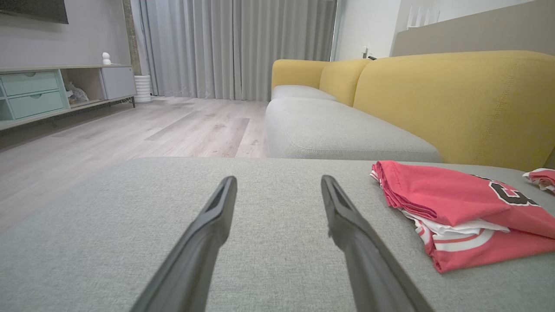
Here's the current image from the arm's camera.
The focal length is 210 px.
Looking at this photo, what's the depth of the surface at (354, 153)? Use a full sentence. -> In this image, the depth of the surface at (354, 153) is roughly 0.7 meters.
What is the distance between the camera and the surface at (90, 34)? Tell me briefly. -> The depth of the surface at (90, 34) is 2.1 meters.
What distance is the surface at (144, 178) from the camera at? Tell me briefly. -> The surface at (144, 178) sits 0.4 meters from the camera.
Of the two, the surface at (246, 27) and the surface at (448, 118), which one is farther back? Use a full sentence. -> Between the surface at (246, 27) and the surface at (448, 118), the one lying at greater depth is the surface at (246, 27).
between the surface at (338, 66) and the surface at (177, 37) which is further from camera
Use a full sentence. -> In this photo, of the surface at (338, 66) and the surface at (177, 37), the more distant one is the surface at (177, 37).
